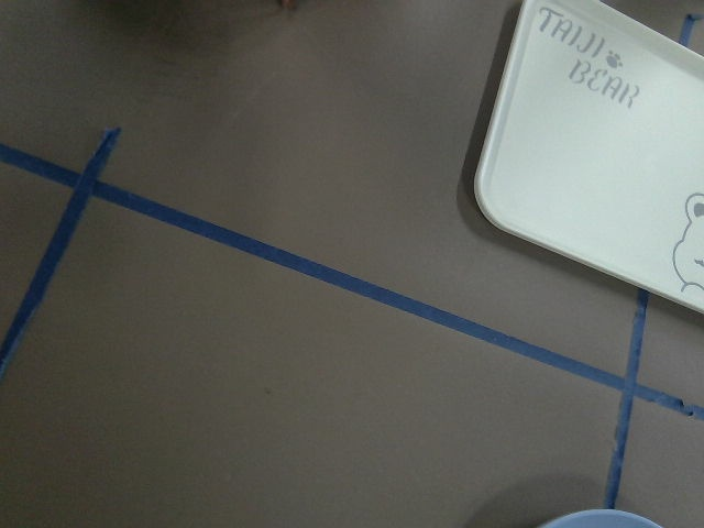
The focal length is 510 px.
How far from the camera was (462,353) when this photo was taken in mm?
351

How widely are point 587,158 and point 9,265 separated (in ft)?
1.335

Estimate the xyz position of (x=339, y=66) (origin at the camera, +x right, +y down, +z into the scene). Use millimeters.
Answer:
(-9, -144, 368)

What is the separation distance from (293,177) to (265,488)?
0.197 m

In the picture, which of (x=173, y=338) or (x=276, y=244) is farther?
(x=276, y=244)

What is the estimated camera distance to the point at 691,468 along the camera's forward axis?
381mm

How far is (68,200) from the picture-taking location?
30.8 centimetres

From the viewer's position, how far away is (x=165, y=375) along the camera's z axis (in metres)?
0.304

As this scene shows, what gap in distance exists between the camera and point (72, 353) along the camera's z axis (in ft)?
0.964

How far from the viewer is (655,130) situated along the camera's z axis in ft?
1.389

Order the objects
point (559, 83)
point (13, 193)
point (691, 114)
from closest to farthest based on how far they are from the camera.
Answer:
point (13, 193), point (559, 83), point (691, 114)

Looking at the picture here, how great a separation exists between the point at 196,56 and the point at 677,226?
1.273ft

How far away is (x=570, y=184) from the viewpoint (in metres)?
0.394

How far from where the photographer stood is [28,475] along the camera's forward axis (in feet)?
0.911

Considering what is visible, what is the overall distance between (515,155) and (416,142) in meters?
0.078

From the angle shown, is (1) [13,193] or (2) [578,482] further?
(2) [578,482]

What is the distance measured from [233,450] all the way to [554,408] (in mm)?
221

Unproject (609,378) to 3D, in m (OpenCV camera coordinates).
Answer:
(0.189, 0.082, 0.376)

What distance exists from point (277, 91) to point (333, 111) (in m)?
0.041

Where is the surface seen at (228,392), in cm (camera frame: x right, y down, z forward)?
(-7.5, 7.6, 31.0)

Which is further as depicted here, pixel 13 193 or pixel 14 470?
pixel 13 193

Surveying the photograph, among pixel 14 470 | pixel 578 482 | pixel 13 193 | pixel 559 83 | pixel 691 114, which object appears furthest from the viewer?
pixel 691 114

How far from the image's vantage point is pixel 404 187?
0.363 metres
